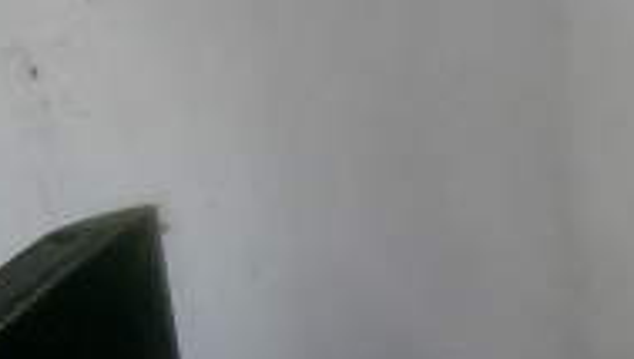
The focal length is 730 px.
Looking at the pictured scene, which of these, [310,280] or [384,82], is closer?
[384,82]

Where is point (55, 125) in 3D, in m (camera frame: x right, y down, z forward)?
(-0.101, -0.021, 0.315)

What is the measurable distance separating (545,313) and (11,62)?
0.231 meters

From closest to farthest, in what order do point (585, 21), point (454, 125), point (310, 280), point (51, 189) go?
point (585, 21)
point (454, 125)
point (310, 280)
point (51, 189)

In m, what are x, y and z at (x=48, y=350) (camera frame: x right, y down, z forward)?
(-0.026, 0.017, 0.076)

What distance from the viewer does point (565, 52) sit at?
0.797 ft

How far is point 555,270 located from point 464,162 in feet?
0.175

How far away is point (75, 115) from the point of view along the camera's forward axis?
1.019ft

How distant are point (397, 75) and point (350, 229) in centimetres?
6.3

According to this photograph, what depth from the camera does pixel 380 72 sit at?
0.872 ft

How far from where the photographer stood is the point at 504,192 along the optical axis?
0.262m

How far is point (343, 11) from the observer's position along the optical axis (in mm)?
265

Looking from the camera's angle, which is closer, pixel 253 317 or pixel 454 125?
pixel 454 125

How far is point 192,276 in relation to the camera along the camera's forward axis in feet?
1.027

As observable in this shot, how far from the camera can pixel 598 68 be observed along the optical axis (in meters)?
0.241

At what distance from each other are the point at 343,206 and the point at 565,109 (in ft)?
0.300

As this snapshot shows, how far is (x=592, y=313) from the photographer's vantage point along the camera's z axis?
0.263m

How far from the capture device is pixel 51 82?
0.310 metres

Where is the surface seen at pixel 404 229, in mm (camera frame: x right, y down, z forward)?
(34, 19, 278)

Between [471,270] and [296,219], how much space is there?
0.071 meters

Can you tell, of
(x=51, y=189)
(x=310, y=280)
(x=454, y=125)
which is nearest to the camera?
(x=454, y=125)

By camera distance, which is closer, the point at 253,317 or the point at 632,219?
the point at 632,219
